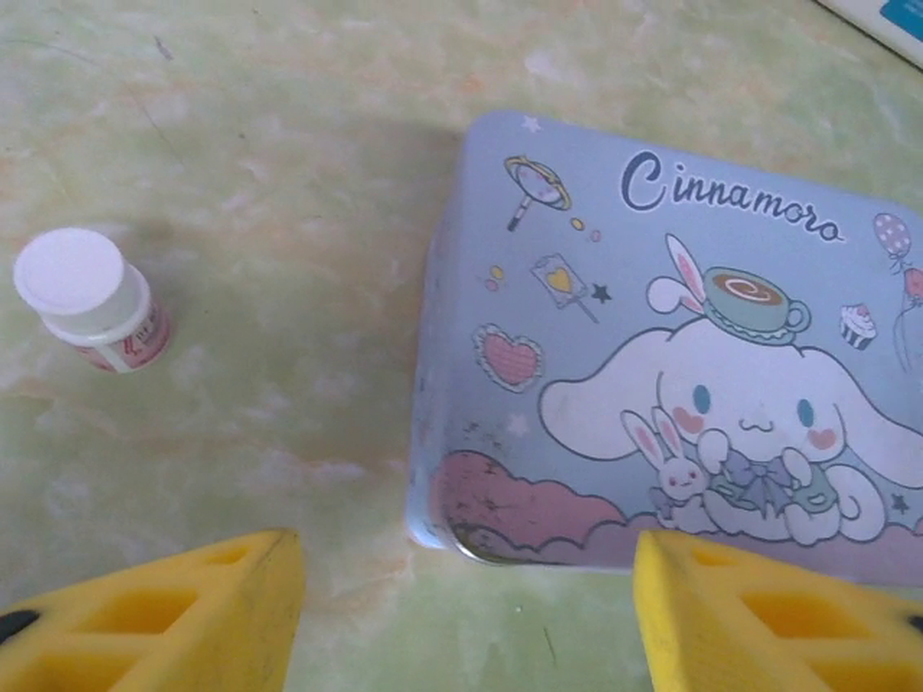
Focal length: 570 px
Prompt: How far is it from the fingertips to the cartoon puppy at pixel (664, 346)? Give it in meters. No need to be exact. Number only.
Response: 0.09

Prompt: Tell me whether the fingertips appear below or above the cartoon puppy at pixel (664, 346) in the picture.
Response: below

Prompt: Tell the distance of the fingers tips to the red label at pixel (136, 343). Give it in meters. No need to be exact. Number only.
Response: 0.13

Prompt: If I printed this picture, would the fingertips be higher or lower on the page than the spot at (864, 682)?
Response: higher

